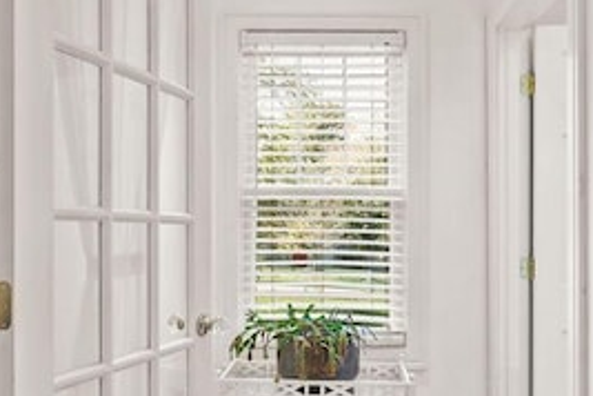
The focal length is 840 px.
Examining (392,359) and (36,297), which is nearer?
(36,297)

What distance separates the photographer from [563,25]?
3290mm

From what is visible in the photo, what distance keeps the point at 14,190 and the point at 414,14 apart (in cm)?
222

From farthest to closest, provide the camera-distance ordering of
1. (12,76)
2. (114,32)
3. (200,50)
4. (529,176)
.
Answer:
(529,176)
(200,50)
(114,32)
(12,76)

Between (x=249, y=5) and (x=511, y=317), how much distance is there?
5.43 feet

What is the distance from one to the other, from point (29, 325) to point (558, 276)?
2.21 metres

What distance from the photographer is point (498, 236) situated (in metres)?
3.32

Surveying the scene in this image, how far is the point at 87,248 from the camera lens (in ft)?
6.22

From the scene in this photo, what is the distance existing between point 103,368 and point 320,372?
134 centimetres

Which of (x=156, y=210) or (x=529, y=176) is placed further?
(x=529, y=176)

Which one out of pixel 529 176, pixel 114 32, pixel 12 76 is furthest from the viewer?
pixel 529 176

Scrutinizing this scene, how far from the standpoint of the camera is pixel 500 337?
329cm

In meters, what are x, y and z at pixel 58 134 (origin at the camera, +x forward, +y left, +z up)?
(1.80, 0.50, 0.13)

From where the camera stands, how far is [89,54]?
1887 millimetres

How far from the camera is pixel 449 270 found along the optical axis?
11.3 ft

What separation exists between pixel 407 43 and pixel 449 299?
1.07 m

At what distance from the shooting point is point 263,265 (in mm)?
3512

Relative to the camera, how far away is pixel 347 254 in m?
3.50

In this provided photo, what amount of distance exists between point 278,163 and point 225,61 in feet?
1.56

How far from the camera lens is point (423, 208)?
3449 millimetres

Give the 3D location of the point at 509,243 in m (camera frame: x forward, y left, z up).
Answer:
(3.30, -0.84, -0.18)

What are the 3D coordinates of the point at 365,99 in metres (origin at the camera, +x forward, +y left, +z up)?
(3.51, -0.29, 0.41)

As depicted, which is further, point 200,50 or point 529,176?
point 529,176
